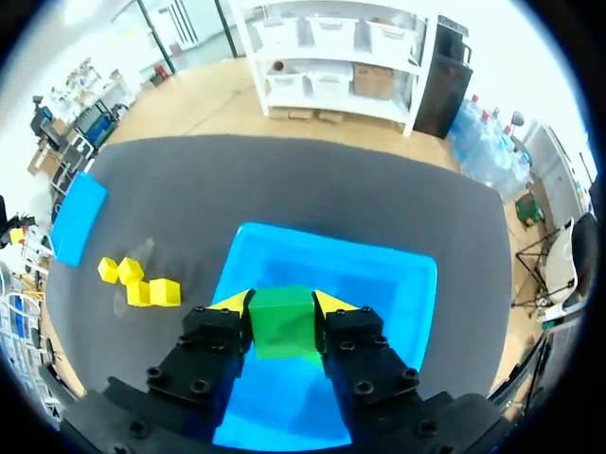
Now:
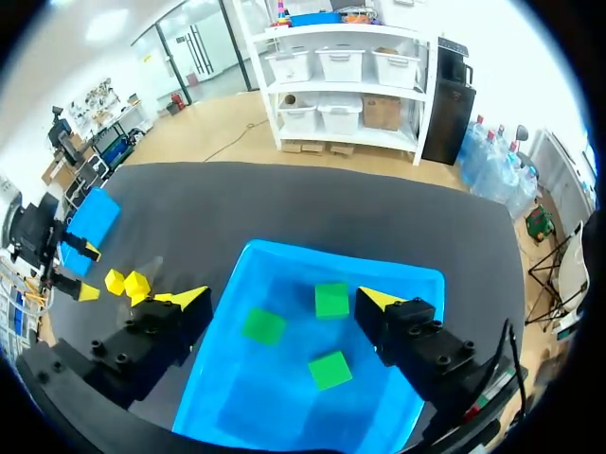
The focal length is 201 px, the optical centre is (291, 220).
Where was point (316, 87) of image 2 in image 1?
[306, 54]
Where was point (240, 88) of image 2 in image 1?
[226, 55]
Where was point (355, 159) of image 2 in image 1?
[344, 127]
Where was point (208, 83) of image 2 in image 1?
[192, 52]
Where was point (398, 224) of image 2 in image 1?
[389, 203]
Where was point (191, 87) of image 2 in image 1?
[175, 57]
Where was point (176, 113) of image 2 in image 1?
[159, 83]
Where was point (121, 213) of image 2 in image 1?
[108, 196]
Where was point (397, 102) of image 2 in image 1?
[390, 73]
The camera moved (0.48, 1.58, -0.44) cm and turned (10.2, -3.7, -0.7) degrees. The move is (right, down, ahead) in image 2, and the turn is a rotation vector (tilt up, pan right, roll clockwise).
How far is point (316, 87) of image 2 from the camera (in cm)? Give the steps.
Match in image 1: (306, 54)
Lens distortion: too large to triangulate
Estimated depth ≈ 104.3 cm
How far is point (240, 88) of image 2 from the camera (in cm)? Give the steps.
Match in image 1: (226, 55)
Lens distortion: too large to triangulate
Estimated depth ≈ 285.0 cm
